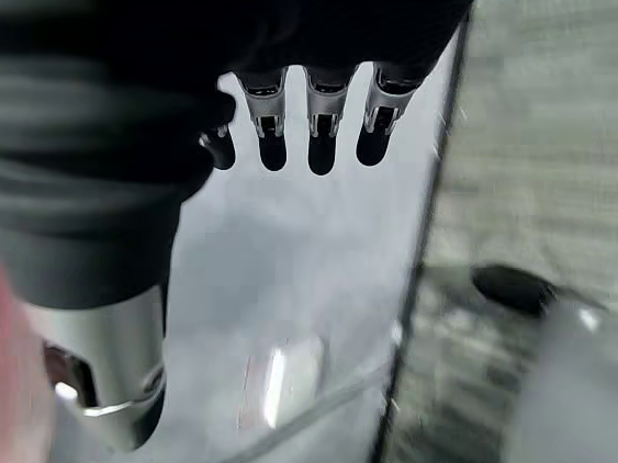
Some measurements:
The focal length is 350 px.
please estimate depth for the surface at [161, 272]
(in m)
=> The range from the camera to the surface at [161, 272] is 0.068 m.
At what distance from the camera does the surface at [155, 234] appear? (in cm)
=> The camera sees the surface at [155, 234] at a depth of 6.2 cm.
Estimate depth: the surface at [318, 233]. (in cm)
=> Relative to the camera, the surface at [318, 233] sits at a depth of 43.9 cm.
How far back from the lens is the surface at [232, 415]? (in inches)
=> In camera coordinates, the surface at [232, 415] has a depth of 14.5 in.
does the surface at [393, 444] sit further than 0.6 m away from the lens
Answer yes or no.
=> Yes
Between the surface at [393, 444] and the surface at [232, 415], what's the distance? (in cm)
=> The surface at [393, 444] and the surface at [232, 415] are 53.7 cm apart.
